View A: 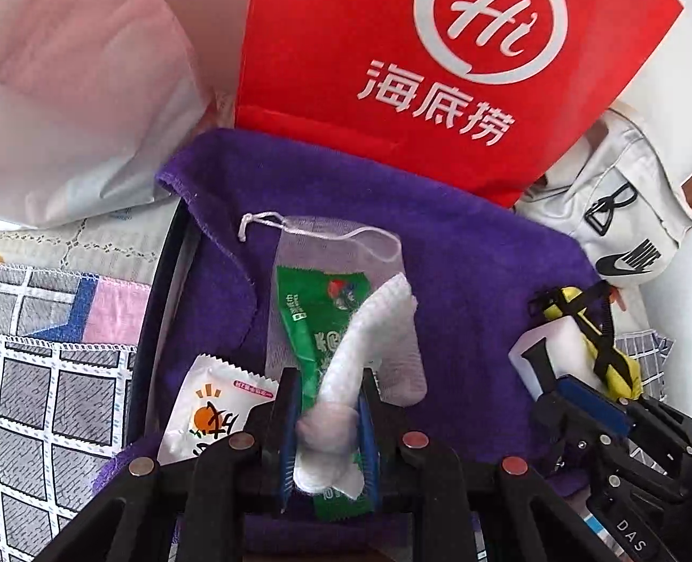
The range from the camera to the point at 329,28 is 12.4cm.
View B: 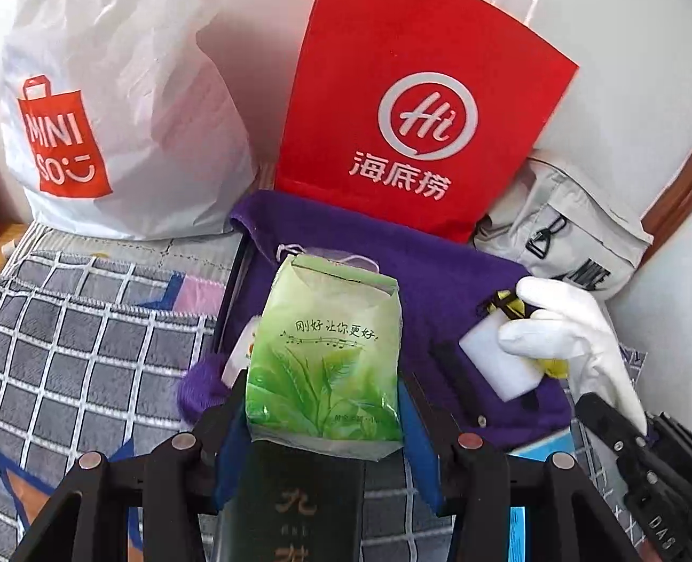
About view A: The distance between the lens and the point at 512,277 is 24.6cm.
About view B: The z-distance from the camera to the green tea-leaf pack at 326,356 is 11.1cm.
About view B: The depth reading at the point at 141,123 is 15.0cm.
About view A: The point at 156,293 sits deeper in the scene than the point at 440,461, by 5.8cm.
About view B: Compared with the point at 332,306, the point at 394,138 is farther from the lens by 14.0cm.
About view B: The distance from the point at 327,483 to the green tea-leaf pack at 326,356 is 9.1cm.
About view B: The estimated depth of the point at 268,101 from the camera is 30.1cm.
